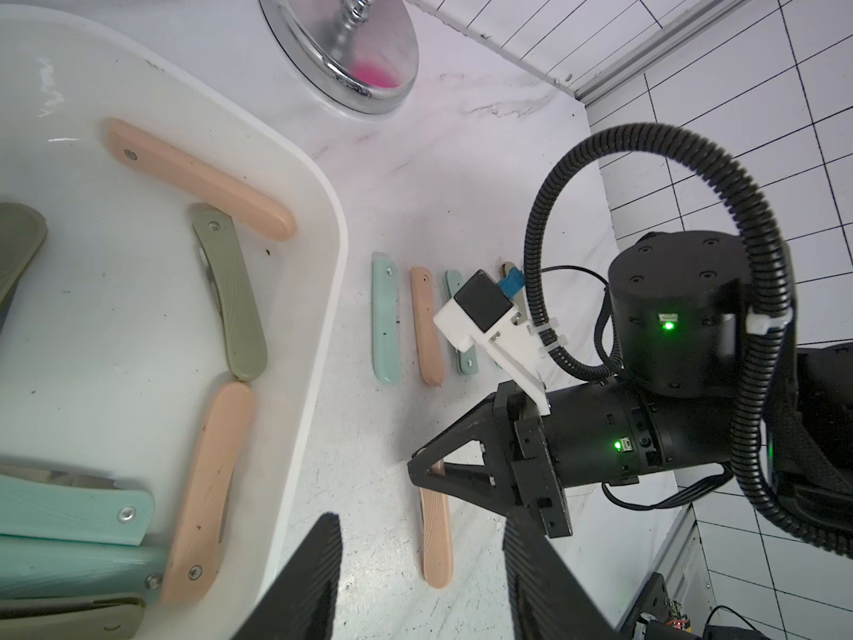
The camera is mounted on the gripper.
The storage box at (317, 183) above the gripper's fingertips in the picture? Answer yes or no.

Yes.

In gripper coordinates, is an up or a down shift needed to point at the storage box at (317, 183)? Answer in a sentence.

For pointing at the storage box at (317, 183), the required vertical shift in the gripper frame is up.

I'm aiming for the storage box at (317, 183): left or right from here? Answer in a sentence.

In the photo, the storage box at (317, 183) is found to the left of the gripper.

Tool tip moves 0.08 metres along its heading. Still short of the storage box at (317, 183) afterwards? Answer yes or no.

yes

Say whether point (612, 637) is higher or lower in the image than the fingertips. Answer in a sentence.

Point (612, 637) is lower in the image.

